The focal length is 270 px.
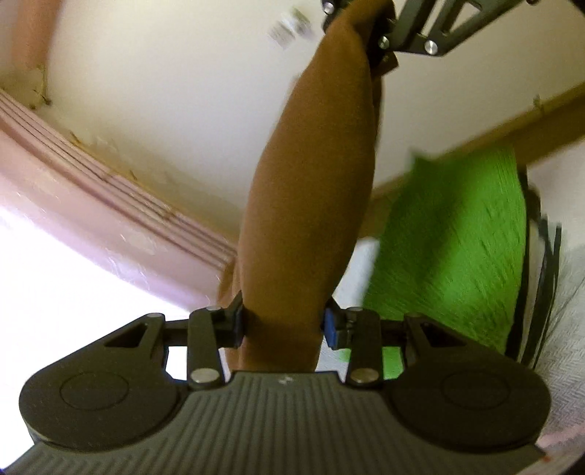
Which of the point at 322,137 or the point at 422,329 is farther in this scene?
the point at 322,137

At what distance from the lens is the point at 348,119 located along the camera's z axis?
107mm

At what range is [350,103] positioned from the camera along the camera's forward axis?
0.106 m

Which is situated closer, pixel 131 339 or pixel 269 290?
pixel 131 339

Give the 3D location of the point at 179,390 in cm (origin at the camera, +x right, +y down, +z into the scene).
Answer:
(-2.8, 3.7, 5.7)

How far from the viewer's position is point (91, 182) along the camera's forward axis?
3.949ft

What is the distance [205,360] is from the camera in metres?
0.070

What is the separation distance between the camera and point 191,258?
155.8cm

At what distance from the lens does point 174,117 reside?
1271 mm

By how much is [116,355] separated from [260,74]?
1255 mm

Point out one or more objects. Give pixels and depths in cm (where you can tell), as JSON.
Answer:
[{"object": "cream wall", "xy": [183, 80]}, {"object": "pale bedcover", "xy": [563, 351]}, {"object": "folded brown garment", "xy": [311, 205], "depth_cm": 11.2}, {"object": "bright green knit", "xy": [450, 249]}]

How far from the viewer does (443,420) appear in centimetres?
4.5

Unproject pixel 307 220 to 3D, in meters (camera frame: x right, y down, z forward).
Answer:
(0.006, -0.009, 0.113)

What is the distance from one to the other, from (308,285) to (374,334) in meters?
0.039

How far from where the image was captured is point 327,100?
10.7 cm

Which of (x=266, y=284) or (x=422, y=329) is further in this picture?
(x=266, y=284)

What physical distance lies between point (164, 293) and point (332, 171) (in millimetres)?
1532

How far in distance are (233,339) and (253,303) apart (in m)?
0.021
